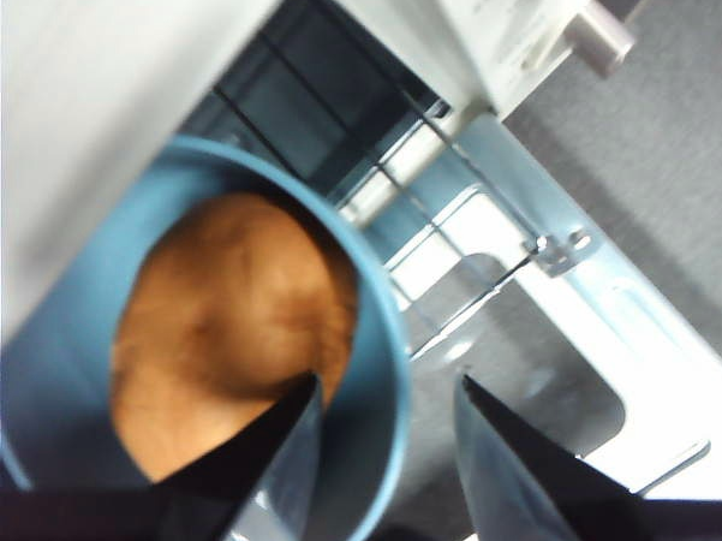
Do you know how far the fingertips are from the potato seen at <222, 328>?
43 mm

